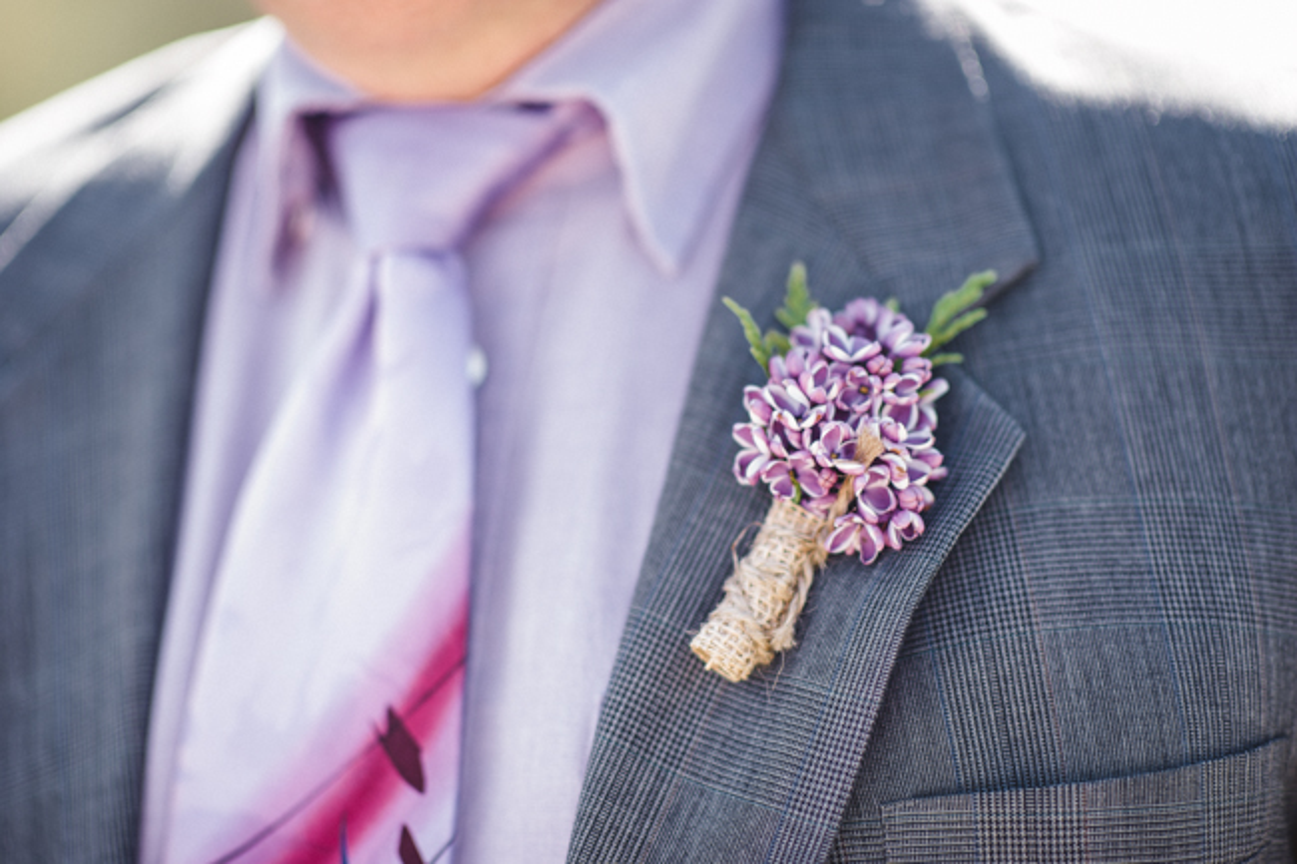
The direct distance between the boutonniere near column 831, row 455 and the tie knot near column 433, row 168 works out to 15.2 cm.
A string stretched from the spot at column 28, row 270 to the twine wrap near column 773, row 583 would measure 26.0 cm.
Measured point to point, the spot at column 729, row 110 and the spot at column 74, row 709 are 25.1 cm apart.
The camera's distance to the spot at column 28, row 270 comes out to 35.1 cm.
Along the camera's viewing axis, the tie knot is 32.2 cm out.
